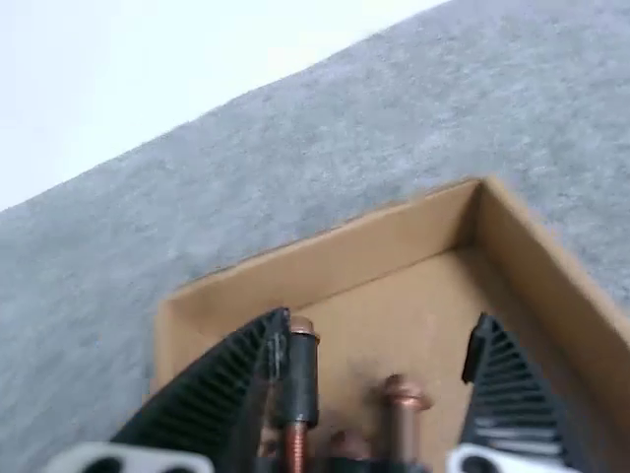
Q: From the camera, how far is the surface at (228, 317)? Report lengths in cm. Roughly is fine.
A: Looks like 21cm.
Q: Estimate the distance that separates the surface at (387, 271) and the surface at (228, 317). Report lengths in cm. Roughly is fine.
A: Close to 8cm.
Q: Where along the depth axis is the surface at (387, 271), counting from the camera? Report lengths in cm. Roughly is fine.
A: It's roughly 23cm from the lens.
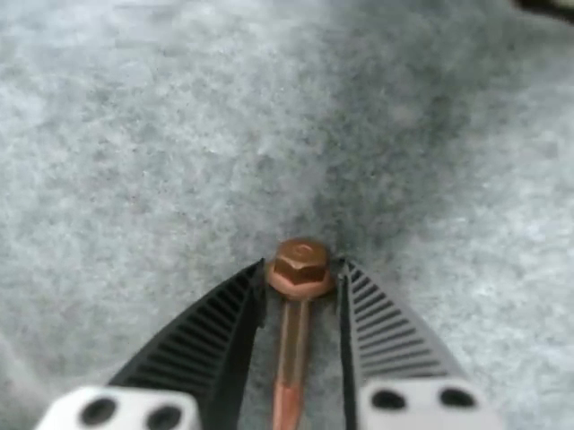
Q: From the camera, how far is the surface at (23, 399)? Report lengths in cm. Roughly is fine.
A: Looks like 17cm.
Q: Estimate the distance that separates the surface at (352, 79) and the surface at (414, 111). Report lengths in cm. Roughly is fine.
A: Close to 2cm.
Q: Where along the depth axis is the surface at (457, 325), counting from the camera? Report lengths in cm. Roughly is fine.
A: It's roughly 13cm from the lens.
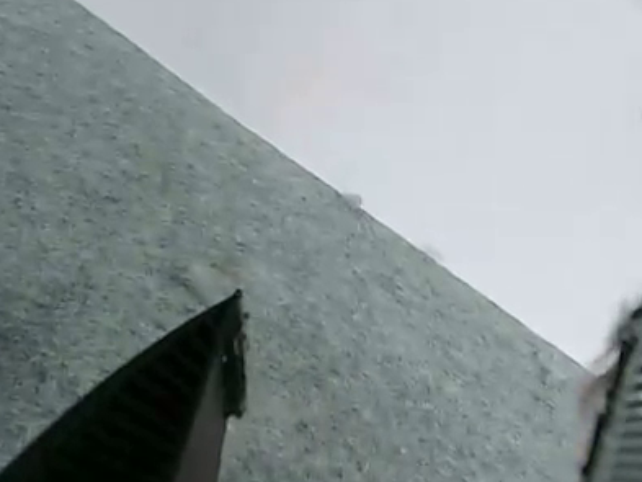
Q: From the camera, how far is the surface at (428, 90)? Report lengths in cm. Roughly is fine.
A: Looks like 46cm.
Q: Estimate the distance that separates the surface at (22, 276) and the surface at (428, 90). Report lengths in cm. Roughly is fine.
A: Close to 27cm.
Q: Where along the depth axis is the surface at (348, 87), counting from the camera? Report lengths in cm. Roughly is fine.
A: It's roughly 47cm from the lens.
